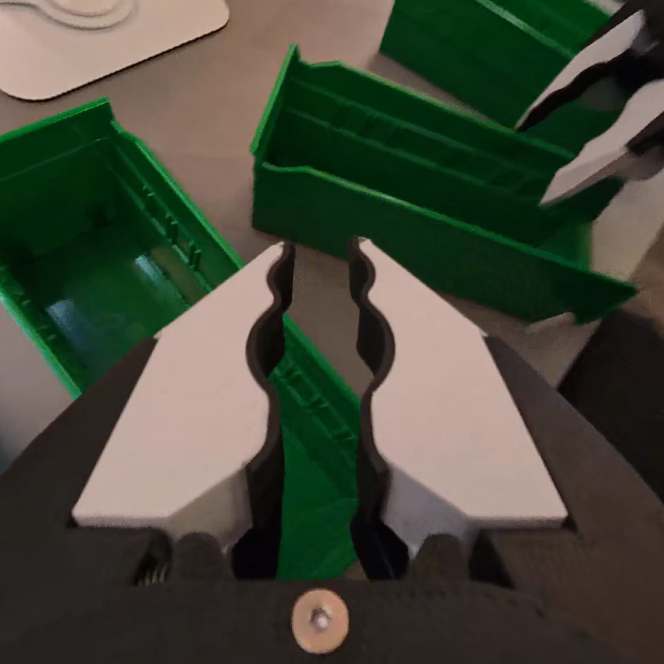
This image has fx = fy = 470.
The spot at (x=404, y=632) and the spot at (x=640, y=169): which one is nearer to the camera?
Checking the spot at (x=404, y=632) against the spot at (x=640, y=169), the one with less depth is the spot at (x=404, y=632).

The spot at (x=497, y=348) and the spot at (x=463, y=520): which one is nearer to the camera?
Checking the spot at (x=497, y=348) against the spot at (x=463, y=520), the one with less depth is the spot at (x=463, y=520).

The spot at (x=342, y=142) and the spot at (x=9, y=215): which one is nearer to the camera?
Checking the spot at (x=342, y=142) against the spot at (x=9, y=215), the one with less depth is the spot at (x=9, y=215).

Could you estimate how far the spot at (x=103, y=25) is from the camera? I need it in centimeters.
The image puts the spot at (x=103, y=25) at a depth of 38.5 centimetres.

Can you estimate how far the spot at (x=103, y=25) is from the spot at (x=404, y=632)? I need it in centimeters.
The spot at (x=404, y=632) and the spot at (x=103, y=25) are 49.5 centimetres apart.

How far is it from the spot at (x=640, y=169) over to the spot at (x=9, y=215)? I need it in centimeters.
As the crow flies, the spot at (x=640, y=169) to the spot at (x=9, y=215) is 39.7 centimetres.

